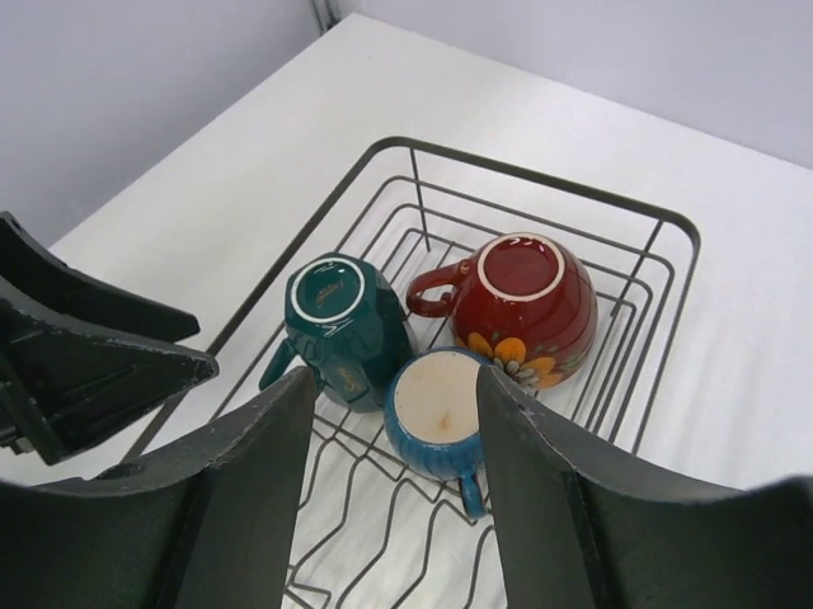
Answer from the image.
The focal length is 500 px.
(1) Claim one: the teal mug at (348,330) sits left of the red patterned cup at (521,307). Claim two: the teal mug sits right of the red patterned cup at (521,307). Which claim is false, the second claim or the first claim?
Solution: the second claim
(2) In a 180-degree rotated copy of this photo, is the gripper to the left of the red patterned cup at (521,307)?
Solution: no
